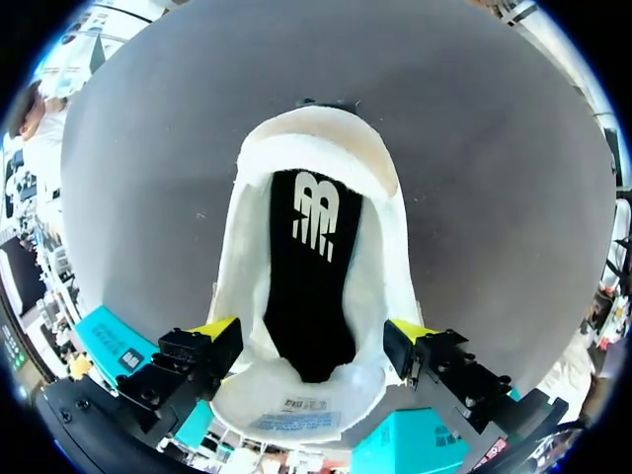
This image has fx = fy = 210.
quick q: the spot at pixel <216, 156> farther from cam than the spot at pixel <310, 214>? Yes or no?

yes

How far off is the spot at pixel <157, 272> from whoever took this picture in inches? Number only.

9.2

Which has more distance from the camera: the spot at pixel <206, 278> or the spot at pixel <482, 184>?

spot at pixel <206, 278>

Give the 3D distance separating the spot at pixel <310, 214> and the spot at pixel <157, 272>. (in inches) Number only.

9.7

